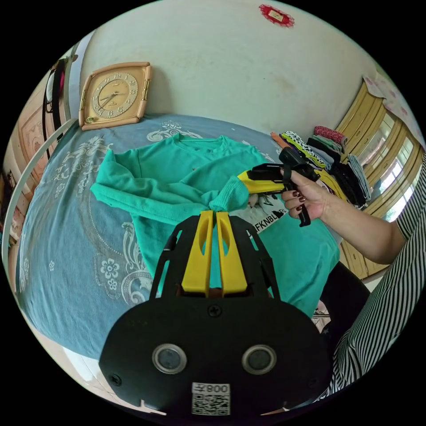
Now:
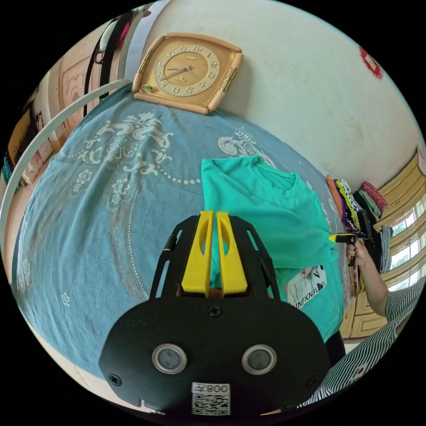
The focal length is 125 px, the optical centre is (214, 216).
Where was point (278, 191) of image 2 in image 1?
[203, 151]
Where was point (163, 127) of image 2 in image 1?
[106, 141]
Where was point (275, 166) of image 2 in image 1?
[202, 137]
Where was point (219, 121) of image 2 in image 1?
[149, 122]
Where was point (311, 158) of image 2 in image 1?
[248, 124]
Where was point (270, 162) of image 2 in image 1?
[197, 136]
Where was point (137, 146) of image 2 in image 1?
[90, 158]
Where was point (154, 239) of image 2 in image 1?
[104, 202]
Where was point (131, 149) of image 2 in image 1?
[86, 162]
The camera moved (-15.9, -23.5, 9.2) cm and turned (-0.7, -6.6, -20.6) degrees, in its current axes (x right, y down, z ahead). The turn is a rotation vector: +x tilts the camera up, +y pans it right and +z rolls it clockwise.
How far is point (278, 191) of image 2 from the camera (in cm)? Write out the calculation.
Same point in image 1: (203, 151)
Lens distortion: too large to triangulate
Depth by eye ≈ 52.7 cm
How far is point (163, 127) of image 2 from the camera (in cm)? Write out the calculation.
Same point in image 1: (106, 141)
Lens distortion: too large to triangulate
Depth by eye ≈ 43.7 cm
